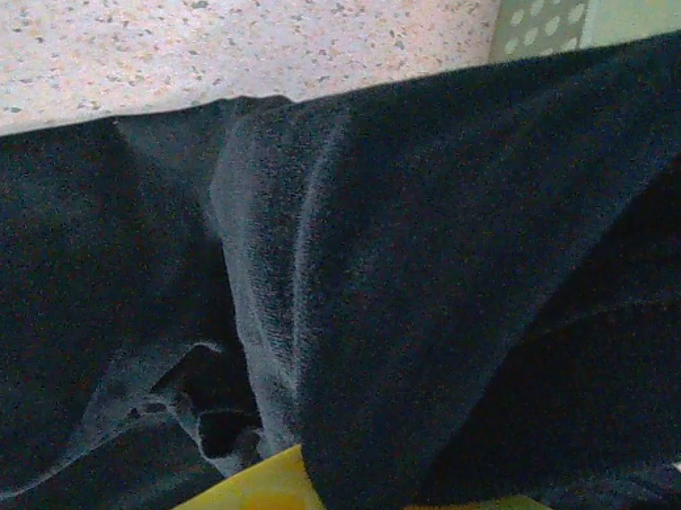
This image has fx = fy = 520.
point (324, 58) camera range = 26 centimetres
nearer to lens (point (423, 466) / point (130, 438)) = point (423, 466)
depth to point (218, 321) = 25 centimetres
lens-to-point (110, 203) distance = 23 centimetres
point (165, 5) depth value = 23 centimetres
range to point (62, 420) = 22 centimetres
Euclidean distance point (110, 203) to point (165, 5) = 9 centimetres
